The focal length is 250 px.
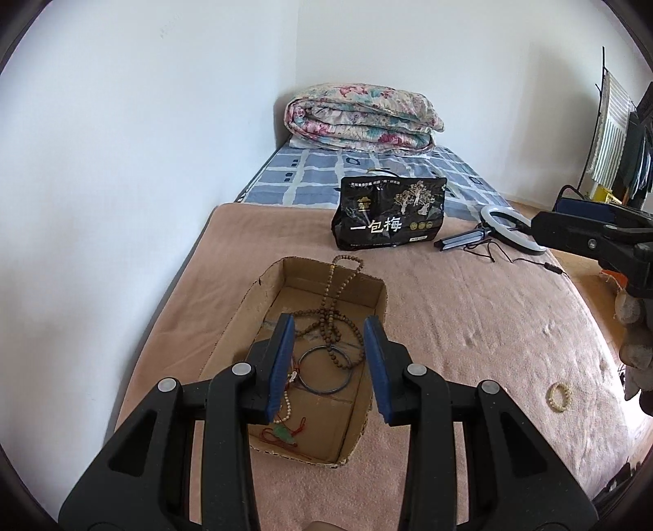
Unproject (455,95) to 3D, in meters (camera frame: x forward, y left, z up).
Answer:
(1.225, -0.830, 1.046)

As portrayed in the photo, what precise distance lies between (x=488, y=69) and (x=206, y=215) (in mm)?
1847

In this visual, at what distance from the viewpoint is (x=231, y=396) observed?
6.3 cm

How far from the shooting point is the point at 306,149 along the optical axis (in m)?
1.071

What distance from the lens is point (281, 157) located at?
996 millimetres

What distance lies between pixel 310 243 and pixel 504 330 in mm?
411

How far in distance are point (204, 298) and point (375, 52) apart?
1564mm

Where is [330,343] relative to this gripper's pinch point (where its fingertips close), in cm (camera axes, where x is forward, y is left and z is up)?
(19.9, -0.5, -8.1)

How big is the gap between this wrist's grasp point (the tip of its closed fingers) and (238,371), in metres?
0.064

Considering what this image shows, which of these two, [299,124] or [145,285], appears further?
[299,124]

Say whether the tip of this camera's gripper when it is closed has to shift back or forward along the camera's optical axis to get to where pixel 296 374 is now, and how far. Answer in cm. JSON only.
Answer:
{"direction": "forward", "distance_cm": 15.9}

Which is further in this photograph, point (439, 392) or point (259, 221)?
point (259, 221)

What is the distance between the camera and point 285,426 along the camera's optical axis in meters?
0.235

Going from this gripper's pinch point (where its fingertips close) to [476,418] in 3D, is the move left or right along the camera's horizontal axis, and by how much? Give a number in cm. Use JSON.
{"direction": "right", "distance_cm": 4.8}

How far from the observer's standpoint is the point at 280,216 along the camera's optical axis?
1.882ft

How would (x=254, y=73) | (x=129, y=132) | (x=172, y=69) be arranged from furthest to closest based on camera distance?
(x=254, y=73) > (x=172, y=69) > (x=129, y=132)

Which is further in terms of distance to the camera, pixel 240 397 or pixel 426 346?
pixel 426 346

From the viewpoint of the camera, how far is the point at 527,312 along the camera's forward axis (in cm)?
37.6

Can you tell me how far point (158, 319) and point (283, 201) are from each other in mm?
448

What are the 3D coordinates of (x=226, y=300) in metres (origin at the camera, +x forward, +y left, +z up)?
(0.381, 0.163, -0.070)

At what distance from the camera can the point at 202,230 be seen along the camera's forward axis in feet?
1.695

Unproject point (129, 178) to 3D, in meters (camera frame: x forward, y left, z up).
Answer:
(0.271, 0.290, 0.116)

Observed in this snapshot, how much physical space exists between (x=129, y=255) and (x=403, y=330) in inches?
16.98

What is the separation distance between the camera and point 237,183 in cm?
69.8

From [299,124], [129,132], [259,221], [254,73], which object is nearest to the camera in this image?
[129,132]

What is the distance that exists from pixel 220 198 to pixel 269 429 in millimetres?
547

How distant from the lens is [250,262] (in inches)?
17.90
